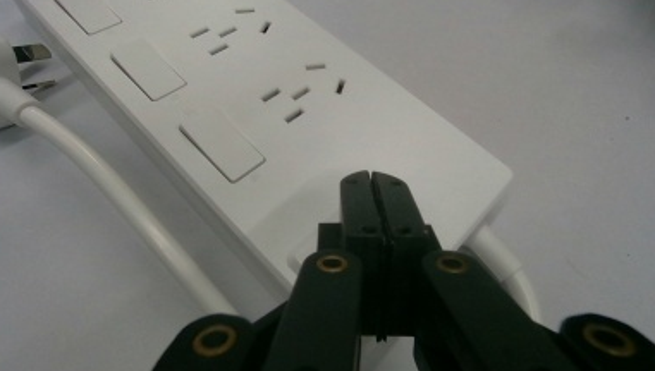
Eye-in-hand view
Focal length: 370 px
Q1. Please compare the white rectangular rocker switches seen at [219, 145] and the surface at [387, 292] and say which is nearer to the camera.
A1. The surface at [387, 292].

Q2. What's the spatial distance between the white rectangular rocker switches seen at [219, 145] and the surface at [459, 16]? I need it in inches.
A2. 6.7 in.

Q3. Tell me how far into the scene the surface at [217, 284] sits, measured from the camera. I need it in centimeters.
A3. 12.5 cm.

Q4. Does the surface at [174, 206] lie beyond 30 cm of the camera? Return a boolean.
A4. False

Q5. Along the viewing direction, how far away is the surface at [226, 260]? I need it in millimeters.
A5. 129 mm.

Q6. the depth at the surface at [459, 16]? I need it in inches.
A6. 8.5 in.

